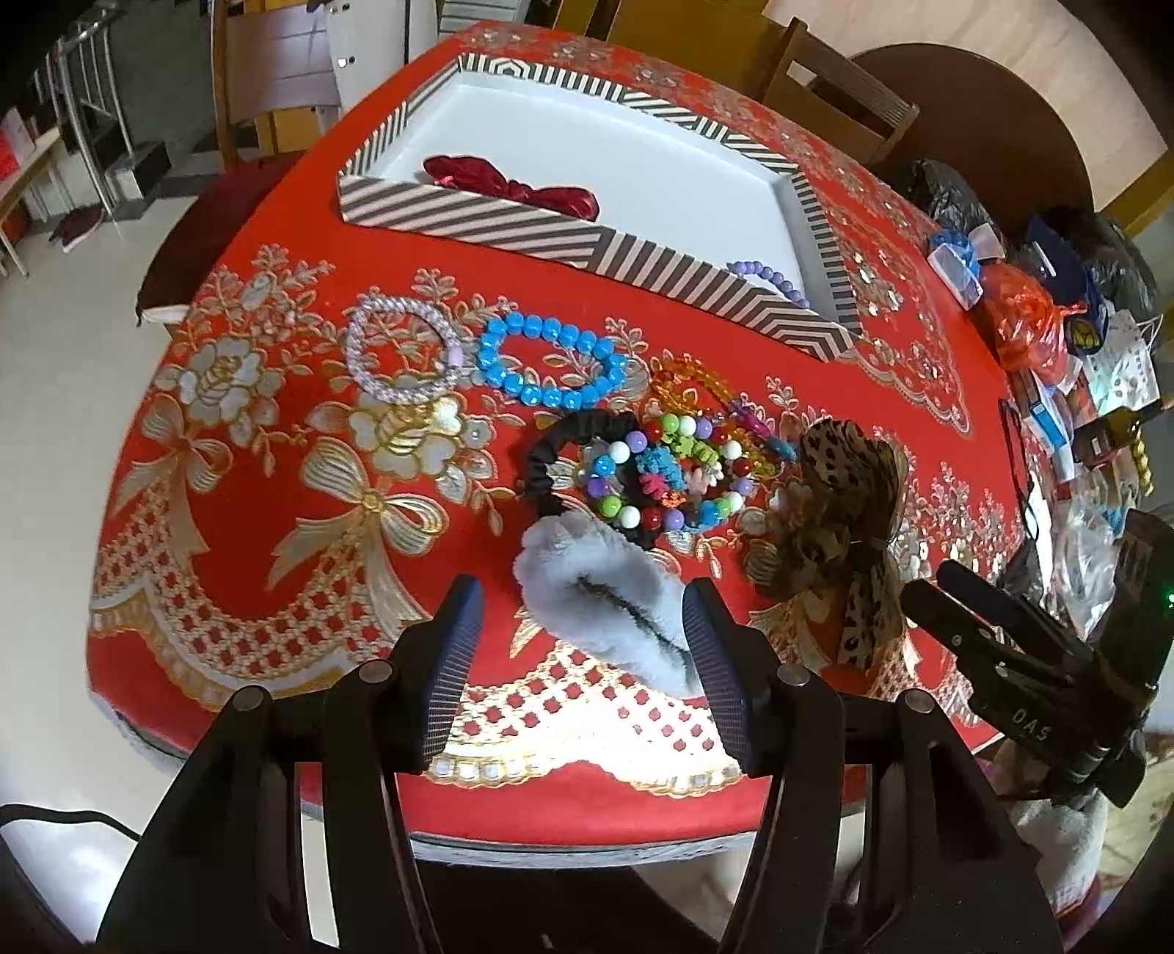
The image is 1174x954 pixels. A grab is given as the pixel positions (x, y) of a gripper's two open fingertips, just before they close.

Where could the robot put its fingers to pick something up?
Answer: [[769, 518], [814, 593]]

